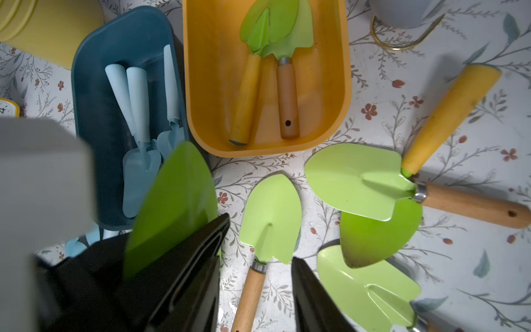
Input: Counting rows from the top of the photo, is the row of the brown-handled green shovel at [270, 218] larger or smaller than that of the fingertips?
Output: smaller
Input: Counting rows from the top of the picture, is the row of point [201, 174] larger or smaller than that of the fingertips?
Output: smaller
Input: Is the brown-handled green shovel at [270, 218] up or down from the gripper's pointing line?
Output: down
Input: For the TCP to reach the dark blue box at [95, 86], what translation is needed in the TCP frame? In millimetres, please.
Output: left 242 mm / up 59 mm / forward 227 mm
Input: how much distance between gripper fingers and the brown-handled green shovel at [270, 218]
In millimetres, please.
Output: about 147 mm
